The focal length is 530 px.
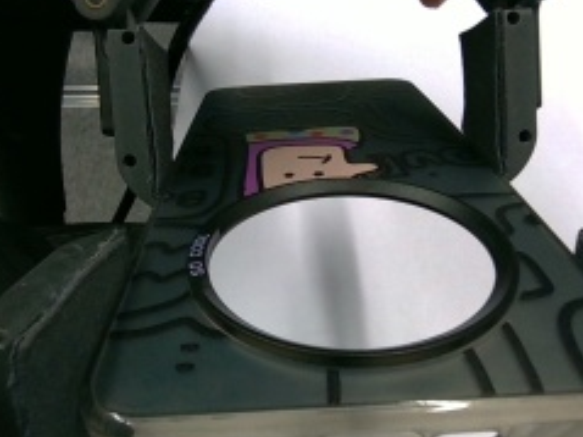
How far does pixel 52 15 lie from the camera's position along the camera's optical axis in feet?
1.143

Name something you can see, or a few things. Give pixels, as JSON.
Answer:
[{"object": "case", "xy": [362, 335]}]

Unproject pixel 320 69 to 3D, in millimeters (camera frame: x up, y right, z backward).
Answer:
(95, 19, -339)

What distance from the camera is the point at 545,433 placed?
2.61 inches

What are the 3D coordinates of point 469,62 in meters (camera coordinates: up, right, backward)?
(0.043, 0.049, -0.146)

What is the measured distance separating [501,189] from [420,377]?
0.058m

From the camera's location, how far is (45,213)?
50.1 cm

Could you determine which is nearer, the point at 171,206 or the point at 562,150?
the point at 171,206

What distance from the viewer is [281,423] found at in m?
0.064

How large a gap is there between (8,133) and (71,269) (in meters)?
0.421

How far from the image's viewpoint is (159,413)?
0.065 meters

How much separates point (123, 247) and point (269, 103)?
93mm

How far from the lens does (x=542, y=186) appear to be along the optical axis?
0.270 metres

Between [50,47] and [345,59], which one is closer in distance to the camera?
[345,59]

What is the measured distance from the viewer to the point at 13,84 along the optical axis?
406mm

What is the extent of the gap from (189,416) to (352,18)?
1.211ft

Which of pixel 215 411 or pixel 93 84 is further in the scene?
pixel 93 84

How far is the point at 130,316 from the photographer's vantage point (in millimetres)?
80
